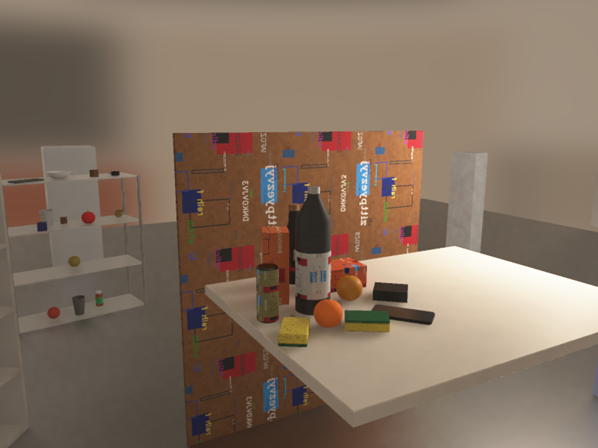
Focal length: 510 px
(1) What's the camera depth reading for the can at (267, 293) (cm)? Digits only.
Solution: 118
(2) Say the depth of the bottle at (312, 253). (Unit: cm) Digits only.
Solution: 122
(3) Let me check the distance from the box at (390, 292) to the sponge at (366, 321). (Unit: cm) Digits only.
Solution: 22
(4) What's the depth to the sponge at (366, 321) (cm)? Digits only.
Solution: 115
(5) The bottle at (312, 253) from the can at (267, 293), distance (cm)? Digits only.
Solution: 14
